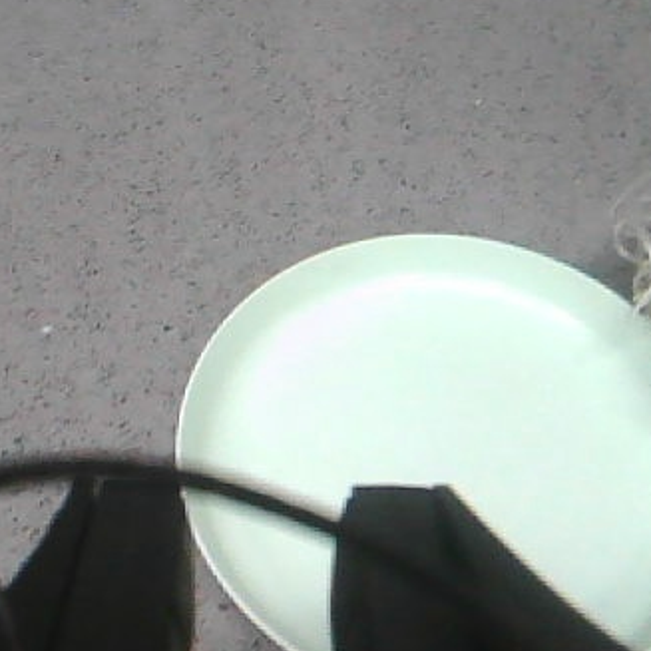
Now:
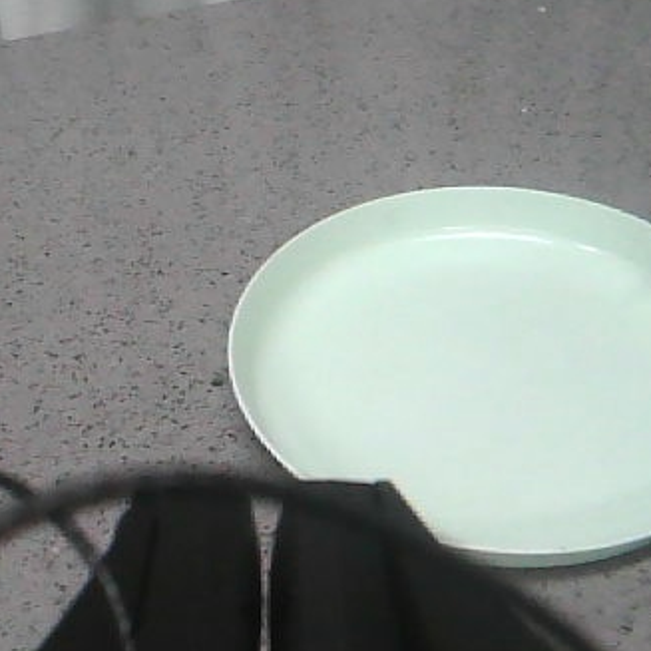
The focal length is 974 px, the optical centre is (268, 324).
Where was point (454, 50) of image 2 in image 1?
[403, 13]
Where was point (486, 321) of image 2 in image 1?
[440, 394]
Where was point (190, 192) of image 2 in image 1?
[125, 213]
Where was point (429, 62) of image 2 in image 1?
[376, 30]
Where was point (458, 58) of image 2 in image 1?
[408, 24]
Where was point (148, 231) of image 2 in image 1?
[83, 269]
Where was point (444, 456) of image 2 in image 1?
hidden
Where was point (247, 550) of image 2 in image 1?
on the gripper
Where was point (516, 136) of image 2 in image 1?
[469, 138]
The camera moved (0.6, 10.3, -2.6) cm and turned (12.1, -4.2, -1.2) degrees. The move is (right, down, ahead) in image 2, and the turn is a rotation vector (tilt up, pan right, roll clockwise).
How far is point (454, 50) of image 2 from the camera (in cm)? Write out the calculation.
Match in image 1: (403, 13)
Lens distortion: small
Corrected for the turn = (403, 13) rotated by (-12.1, 4.2, 1.2) degrees = (474, 229)
Disparity in y = 229 − 50 = 179 px
Pixels from centre = 229 − 324 = -95 px
Depth = (focal length × move down − pixels from centre × move ahead) ÷ disparity = (974 × 10.3 − (-95) × (-2.6)) ÷ 179 = (10032.2 − 247) ÷ 179 = 9785.2 ÷ 179 = 54.7 cm
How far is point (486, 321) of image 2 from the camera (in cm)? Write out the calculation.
Match in image 1: (440, 394)
Lens distortion: small
Corrected for the turn = (440, 394) rotated by (-12.1, 4.2, 1.2) degrees = (520, 615)
Disparity in y = 615 − 321 = 294 px
Pixels from centre = 615 − 324 = 291 px
Depth = (focal length × move down − pixels from centre × move ahead) ÷ disparity = (974 × 10.3 − 291 × (-2.6)) ÷ 294 = (10032.2 − (-756.6)) ÷ 294 = 10788.8 ÷ 294 = 36.7 cm
